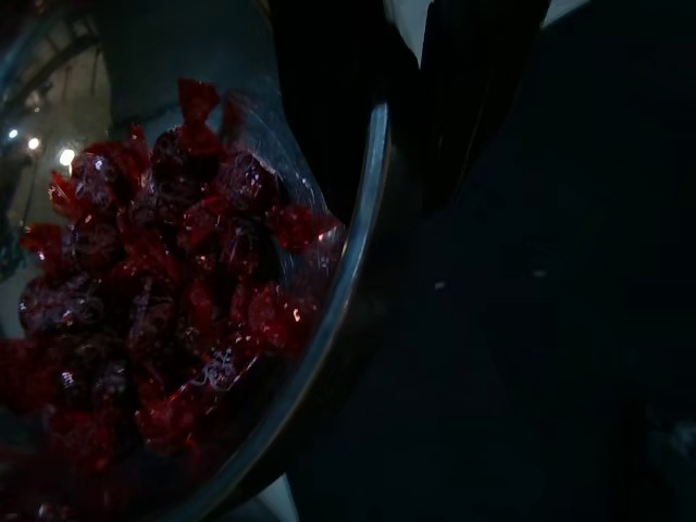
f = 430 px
Okay, how far behind the point at <210, 356> does the point at <32, 414> sit? Use cm. Number only. 2.1
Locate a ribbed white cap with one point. no ribbed white cap in view
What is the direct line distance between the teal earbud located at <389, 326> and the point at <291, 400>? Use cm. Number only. no teal earbud visible
Give the pixel coordinates of a metal bowl. <350, 261>
